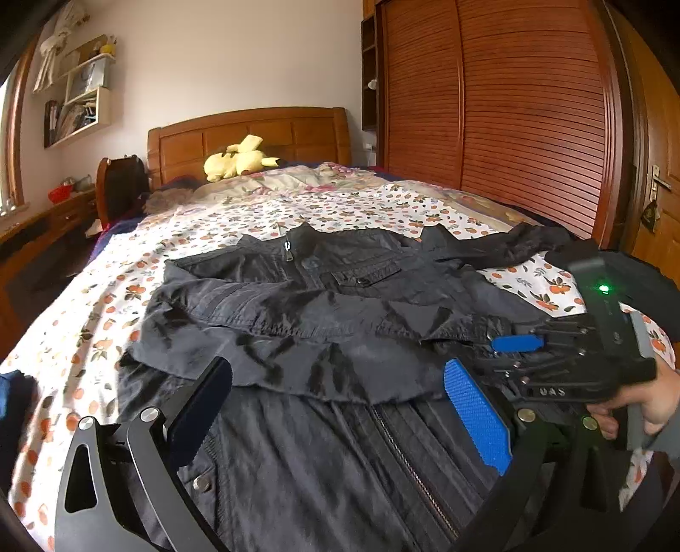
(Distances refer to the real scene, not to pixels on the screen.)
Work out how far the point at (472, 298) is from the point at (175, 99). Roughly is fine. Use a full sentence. A straight line from the point at (472, 298) to the point at (175, 99) would be 2.1 m long.
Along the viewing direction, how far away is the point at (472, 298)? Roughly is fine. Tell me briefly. The camera depth at the point at (472, 298) is 0.3 m.
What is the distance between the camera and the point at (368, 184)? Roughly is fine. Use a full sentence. In camera coordinates, the point at (368, 184) has a depth of 1.3 m.
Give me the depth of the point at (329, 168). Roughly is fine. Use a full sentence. Looking through the camera, the point at (329, 168) is about 1.6 m away.
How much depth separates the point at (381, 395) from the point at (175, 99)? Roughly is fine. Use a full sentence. From the camera, the point at (175, 99) is more distant than the point at (381, 395) by 1.0 m.
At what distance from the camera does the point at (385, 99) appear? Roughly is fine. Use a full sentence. Looking through the camera, the point at (385, 99) is about 1.4 m away.
